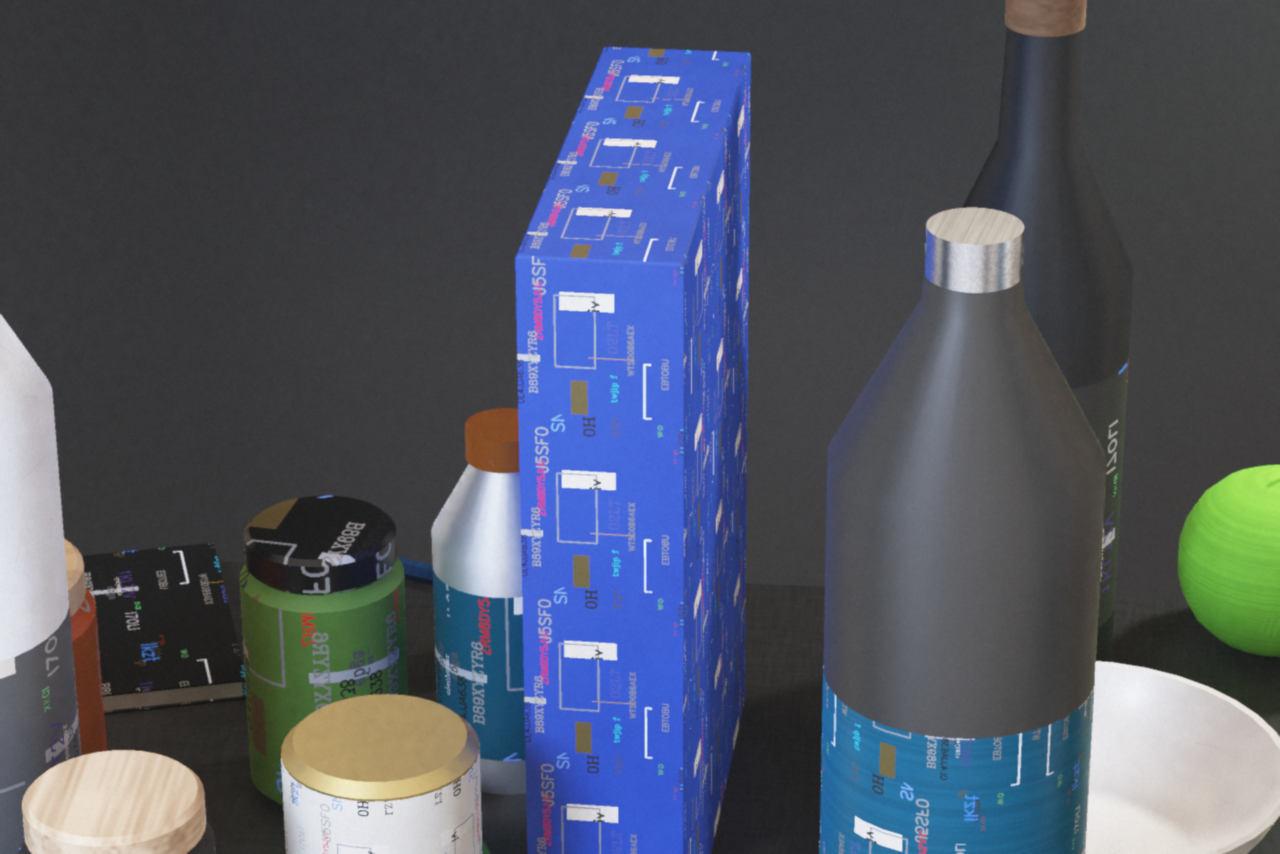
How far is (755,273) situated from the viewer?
1877mm

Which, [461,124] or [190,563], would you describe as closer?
[190,563]

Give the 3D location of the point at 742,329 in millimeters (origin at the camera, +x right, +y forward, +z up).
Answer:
(39, 1413, 37)

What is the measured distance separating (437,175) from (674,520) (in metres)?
0.655

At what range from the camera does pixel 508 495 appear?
4.591 ft

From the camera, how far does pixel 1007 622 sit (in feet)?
3.790

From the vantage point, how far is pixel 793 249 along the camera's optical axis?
1869mm

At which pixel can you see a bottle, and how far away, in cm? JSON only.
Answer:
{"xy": [962, 575], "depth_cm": 114.7}

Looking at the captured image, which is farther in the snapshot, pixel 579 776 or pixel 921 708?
pixel 579 776

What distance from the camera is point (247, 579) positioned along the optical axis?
140.2cm

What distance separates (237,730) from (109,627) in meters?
0.092

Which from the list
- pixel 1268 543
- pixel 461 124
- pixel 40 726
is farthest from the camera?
pixel 461 124

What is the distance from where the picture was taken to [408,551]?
1.964m

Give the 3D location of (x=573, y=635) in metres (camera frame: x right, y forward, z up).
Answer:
(-0.023, 1.268, -0.071)

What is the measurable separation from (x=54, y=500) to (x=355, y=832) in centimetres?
14.7

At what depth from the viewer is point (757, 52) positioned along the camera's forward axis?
1.826m

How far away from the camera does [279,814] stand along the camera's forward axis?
142.8cm

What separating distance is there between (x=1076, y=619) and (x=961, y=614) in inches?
1.66

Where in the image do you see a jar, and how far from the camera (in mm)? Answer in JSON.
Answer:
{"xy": [317, 618], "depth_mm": 1384}
